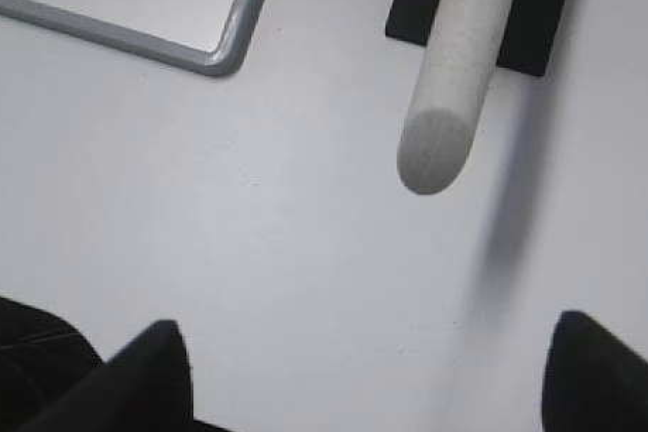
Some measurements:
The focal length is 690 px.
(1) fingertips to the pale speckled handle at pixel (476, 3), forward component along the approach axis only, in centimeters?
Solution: 8.3 cm
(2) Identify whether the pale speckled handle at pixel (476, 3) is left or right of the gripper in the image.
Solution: Right
